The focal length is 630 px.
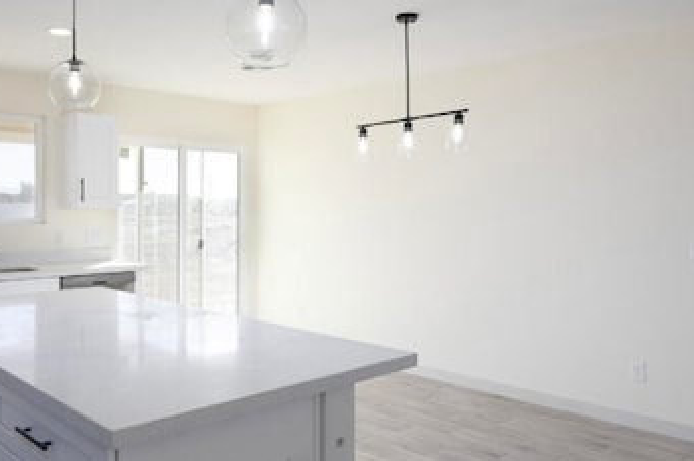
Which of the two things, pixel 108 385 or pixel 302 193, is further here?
pixel 302 193

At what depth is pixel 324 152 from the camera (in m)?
6.24

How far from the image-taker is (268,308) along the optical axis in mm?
6818

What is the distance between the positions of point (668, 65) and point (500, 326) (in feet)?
6.87

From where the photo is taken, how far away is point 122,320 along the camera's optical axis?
249 cm

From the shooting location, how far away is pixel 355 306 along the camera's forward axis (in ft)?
19.7

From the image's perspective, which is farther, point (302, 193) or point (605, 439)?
point (302, 193)

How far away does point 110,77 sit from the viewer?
5.21 metres

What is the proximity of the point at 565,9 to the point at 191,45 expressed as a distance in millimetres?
2339

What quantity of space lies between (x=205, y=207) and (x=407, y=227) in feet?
7.06

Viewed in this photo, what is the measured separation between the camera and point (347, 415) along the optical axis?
6.21 ft

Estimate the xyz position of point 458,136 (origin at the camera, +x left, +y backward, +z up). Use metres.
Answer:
(-0.63, -3.85, 0.55)

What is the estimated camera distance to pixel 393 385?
5.26 m

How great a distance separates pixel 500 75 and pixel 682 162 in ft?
4.53

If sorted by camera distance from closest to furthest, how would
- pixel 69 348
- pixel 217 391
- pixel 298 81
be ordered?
pixel 217 391 → pixel 69 348 → pixel 298 81

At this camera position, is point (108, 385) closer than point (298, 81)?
Yes

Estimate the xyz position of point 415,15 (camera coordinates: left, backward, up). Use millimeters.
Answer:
(-379, -3783, 1256)

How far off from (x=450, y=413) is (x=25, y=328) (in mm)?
3160

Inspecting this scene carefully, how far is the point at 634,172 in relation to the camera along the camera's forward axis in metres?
4.48

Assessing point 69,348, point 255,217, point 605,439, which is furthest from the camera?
point 255,217

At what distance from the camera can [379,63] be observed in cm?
504

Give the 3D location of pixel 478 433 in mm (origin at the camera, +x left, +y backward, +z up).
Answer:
(-801, -4225, -1286)

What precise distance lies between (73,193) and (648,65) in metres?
4.28
